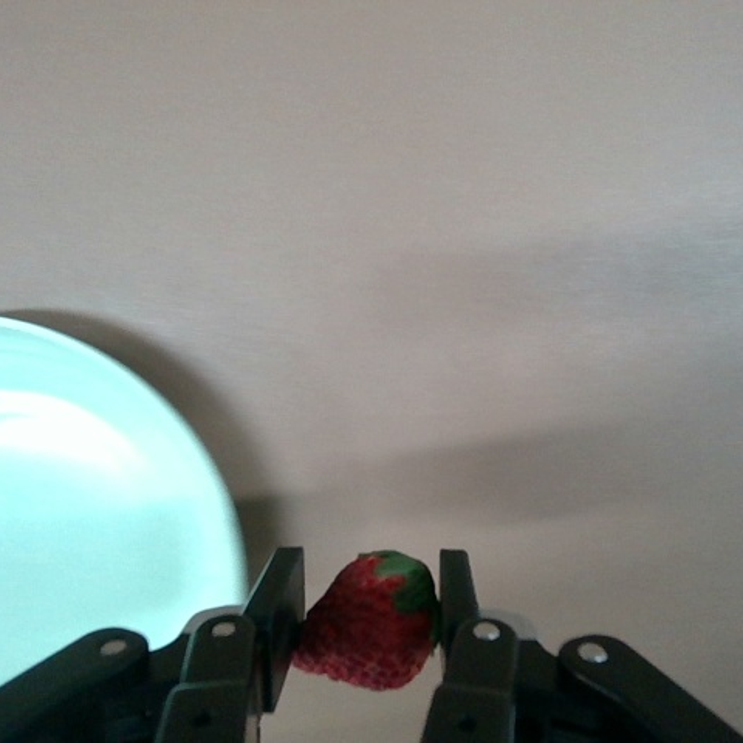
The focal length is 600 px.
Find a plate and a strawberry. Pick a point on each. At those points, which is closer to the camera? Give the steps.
Plate: at (70, 510), depth ≈ 24.0 cm
Strawberry: at (369, 630), depth ≈ 13.6 cm
Compare the depths: 13.6 < 24.0
Closer: strawberry
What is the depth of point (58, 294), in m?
0.24
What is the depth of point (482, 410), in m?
0.25
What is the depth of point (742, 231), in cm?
24.2
